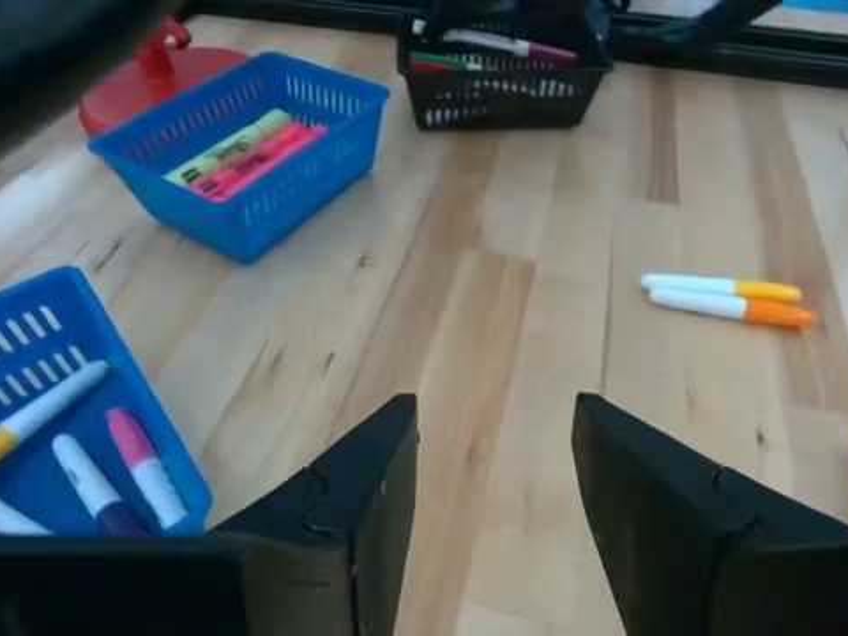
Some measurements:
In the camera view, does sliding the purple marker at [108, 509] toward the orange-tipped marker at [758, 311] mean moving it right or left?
right
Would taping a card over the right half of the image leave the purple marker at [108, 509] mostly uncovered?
yes
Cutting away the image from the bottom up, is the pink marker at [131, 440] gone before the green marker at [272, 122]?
yes
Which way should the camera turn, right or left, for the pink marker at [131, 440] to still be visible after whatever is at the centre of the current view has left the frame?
left
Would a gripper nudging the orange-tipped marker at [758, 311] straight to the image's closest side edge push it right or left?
right
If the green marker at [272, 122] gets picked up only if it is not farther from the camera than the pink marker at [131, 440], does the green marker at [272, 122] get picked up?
no
